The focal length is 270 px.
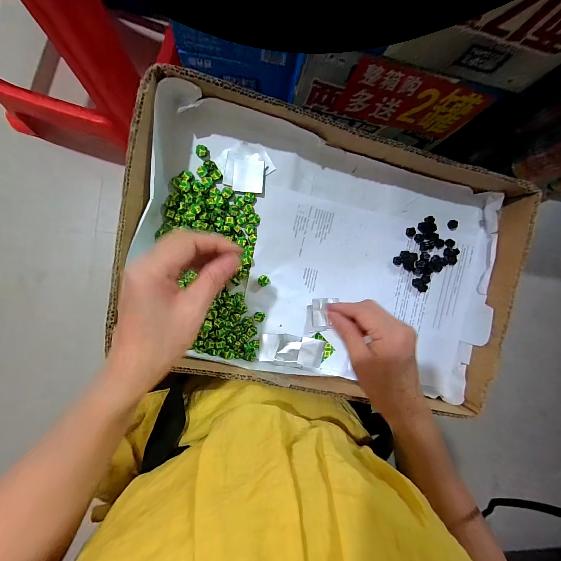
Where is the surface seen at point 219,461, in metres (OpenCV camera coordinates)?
(-0.038, 0.112, 0.166)

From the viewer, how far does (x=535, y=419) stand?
110.9 centimetres

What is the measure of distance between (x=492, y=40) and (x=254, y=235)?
0.337 m

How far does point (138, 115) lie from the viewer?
0.231m

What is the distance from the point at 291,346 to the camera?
1.098 feet

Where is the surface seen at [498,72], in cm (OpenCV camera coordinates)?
(26.4, -25.2, 32.2)

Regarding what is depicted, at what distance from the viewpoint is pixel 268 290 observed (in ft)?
1.064

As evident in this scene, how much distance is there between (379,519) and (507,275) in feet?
1.023

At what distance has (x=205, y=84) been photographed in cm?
24.4

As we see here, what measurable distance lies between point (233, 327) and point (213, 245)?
0.140m

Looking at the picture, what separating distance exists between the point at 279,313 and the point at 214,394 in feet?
0.383

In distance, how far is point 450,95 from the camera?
0.366 metres

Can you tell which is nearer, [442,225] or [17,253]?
[442,225]

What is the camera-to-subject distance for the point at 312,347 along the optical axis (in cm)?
34.0

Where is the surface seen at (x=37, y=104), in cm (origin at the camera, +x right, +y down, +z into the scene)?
(-53.1, -38.3, 58.1)

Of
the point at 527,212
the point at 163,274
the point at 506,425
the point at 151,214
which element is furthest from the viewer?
the point at 506,425

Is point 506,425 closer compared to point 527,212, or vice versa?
point 527,212

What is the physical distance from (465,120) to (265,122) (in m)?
0.306

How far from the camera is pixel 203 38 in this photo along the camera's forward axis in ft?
1.434

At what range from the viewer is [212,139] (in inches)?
11.71

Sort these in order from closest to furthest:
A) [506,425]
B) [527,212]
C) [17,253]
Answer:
[527,212] < [17,253] < [506,425]

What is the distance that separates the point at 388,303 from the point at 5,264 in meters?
0.825

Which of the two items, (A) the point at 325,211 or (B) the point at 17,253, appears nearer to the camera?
(A) the point at 325,211
